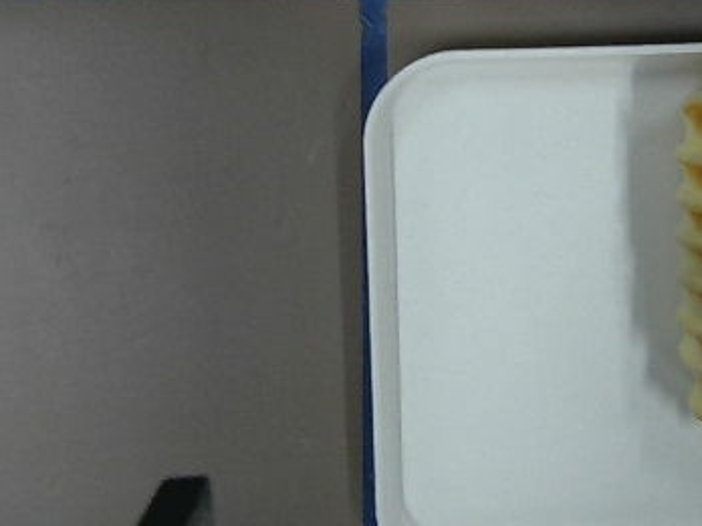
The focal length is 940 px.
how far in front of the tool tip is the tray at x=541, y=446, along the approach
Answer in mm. 220
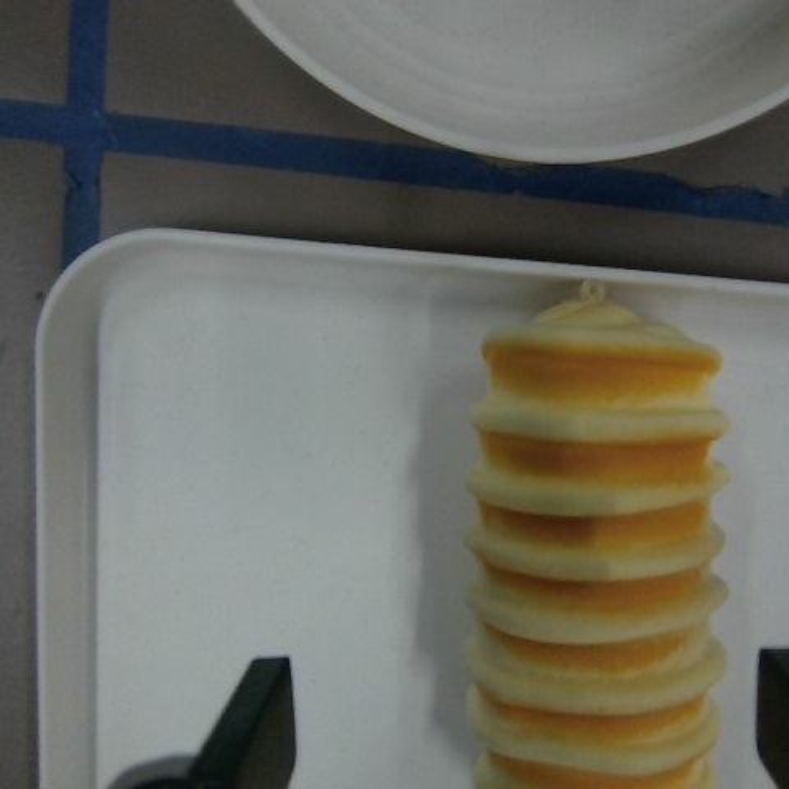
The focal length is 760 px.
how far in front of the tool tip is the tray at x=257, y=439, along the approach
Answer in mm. 60
